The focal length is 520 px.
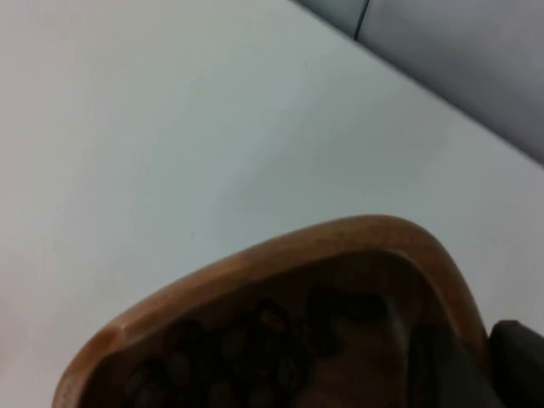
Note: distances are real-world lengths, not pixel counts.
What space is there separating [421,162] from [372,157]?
0.031 m

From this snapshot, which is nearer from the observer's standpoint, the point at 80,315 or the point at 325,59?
the point at 80,315

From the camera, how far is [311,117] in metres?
0.342

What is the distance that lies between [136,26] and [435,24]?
199 mm

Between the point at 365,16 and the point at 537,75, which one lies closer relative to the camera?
the point at 537,75

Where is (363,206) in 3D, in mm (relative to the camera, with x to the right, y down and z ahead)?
(59, -8, 330)

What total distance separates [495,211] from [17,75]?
1.057 ft

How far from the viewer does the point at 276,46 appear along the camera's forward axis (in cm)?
35.1

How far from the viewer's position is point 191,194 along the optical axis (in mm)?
331

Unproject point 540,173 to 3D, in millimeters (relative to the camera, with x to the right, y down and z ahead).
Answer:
(172, -29, 335)

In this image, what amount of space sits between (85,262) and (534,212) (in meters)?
0.283

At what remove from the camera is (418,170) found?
33.5cm

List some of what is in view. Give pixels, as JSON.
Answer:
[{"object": "cup", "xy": [340, 246]}]

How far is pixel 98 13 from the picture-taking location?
0.355 m

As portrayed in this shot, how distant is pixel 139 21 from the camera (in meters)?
0.354

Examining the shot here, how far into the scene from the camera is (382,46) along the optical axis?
0.361 metres

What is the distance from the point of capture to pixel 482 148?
1.109ft
